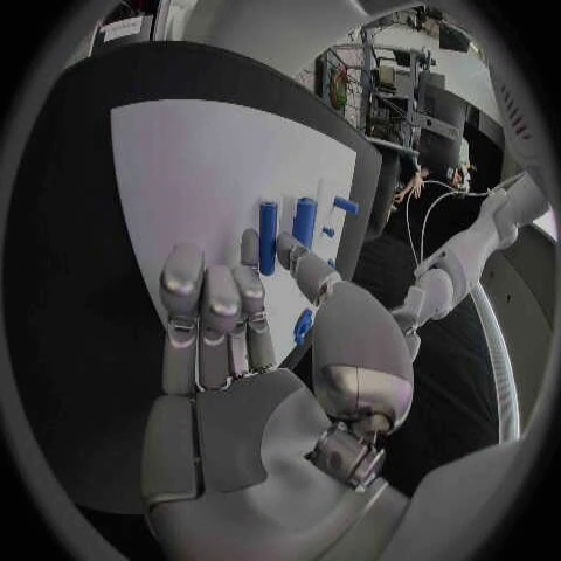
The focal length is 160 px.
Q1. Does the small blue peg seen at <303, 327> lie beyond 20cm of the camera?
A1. yes

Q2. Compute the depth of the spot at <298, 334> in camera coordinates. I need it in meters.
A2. 0.347m

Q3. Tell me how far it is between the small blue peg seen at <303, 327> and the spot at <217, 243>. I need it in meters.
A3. 0.273m

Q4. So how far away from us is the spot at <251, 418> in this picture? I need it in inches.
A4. 2.3in

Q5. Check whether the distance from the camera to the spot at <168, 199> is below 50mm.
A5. no

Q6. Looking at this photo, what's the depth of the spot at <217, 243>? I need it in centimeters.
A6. 12.7cm

